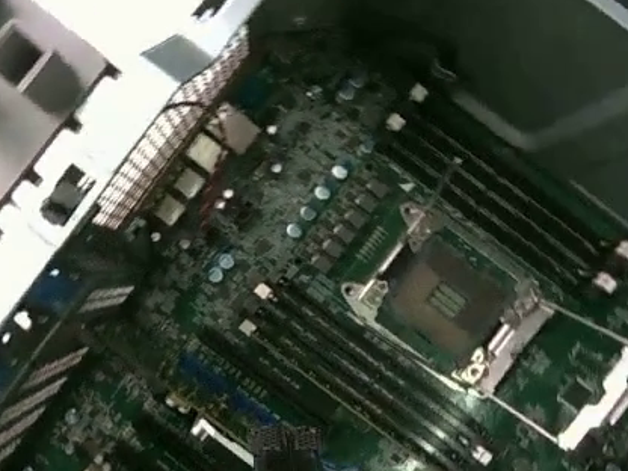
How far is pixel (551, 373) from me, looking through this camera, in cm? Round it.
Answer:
34cm
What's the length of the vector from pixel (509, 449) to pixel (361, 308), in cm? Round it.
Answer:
12cm
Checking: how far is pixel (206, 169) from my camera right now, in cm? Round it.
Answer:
31cm
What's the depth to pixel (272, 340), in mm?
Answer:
330mm
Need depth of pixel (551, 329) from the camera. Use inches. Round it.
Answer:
14in
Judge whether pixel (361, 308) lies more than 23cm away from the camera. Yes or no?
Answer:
Yes
